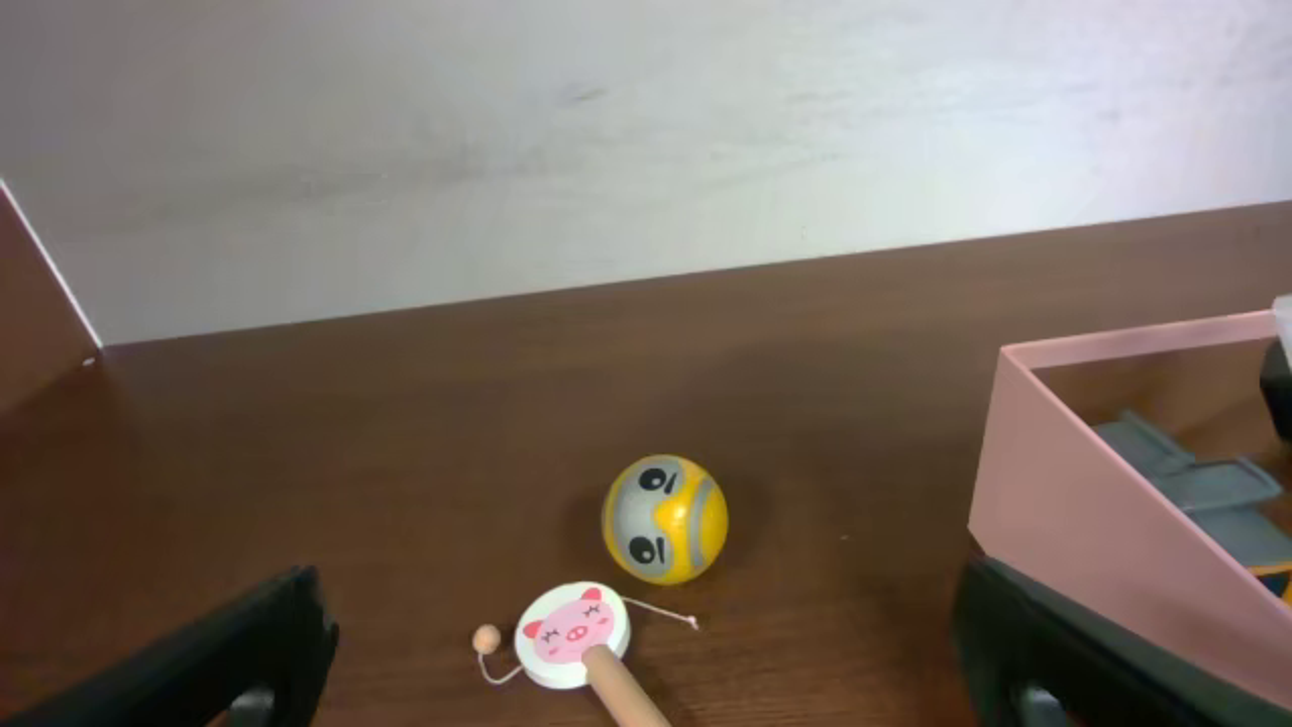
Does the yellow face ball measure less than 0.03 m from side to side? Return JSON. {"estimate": false}
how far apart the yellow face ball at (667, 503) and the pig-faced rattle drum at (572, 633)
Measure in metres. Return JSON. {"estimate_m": 0.069}
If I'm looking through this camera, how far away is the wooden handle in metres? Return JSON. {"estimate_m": 0.255}
